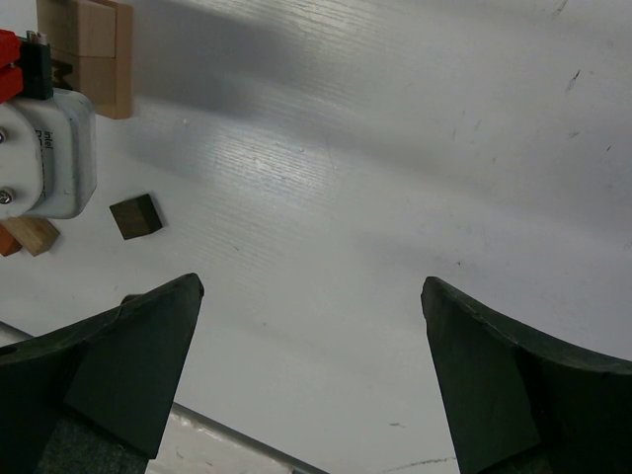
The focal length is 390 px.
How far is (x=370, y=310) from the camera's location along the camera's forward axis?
291mm

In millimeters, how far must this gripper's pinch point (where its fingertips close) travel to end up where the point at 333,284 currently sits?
144

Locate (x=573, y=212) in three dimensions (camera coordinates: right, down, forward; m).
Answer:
(0.149, -0.013, 0.230)

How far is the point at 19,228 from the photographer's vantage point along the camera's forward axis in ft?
1.105

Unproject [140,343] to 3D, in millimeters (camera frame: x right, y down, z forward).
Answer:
(-49, 29, 104)

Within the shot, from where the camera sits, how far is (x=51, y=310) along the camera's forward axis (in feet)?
1.280

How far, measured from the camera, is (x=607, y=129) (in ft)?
0.691

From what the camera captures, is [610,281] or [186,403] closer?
[610,281]

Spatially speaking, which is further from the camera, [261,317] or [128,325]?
[261,317]

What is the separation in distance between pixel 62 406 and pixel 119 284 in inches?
12.19

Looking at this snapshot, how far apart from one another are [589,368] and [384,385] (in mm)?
270

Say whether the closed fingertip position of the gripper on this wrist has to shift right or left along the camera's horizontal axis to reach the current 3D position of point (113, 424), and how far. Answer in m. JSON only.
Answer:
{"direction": "left", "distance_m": 0.044}

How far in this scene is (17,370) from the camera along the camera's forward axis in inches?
2.48

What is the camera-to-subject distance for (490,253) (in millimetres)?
252

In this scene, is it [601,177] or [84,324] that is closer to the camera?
[84,324]

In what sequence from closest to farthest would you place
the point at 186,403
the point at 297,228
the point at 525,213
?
1. the point at 525,213
2. the point at 297,228
3. the point at 186,403

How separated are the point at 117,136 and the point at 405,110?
0.711ft

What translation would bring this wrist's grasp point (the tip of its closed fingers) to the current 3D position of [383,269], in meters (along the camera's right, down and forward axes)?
(0.048, 0.006, 0.127)

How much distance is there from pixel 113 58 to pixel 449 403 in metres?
0.282

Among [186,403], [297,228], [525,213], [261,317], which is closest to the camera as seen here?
[525,213]

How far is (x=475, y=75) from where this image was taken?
218 mm

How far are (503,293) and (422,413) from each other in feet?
0.408

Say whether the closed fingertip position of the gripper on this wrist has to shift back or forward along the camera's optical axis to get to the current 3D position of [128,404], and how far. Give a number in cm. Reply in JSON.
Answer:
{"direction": "back", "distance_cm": 5.2}

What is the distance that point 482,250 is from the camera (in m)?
0.252

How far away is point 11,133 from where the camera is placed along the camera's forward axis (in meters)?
0.115

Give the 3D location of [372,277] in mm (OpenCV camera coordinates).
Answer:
(35, 31, 280)

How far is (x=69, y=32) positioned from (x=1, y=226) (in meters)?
0.220
